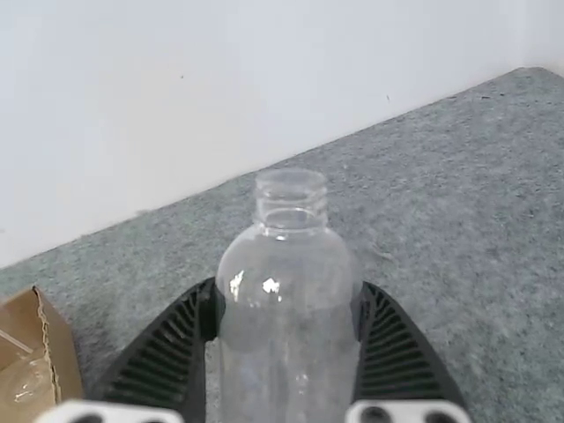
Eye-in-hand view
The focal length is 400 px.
**Question:** Checking: how far is point (287, 75) from my camera right now?
**Answer:** About 45.6cm.

**Question:** Report the depth value at the uncapped bottle at pixel (284, 318).
**Answer:** Depth: 11.6cm.

**Question:** I want to know how far point (150, 221) is from the camera.
**Answer:** I'd say 45.8cm.

**Question:** Depth estimate for point (513, 391), please.
**Answer:** Roughly 21.4cm from the viewpoint.

**Question:** Is point (517, 100) or is point (92, 337) the farther one from the camera?
**Answer:** My answer is point (517, 100).

**Question:** How far apart are the uncapped bottle at pixel (284, 318) and point (411, 278) in real space, point to point?
**Answer:** It comes to 20.2cm.

**Question:** Please report how much more distance separates the camera from point (122, 71) than from point (411, 278).
**Answer:** Around 10.4cm deeper.

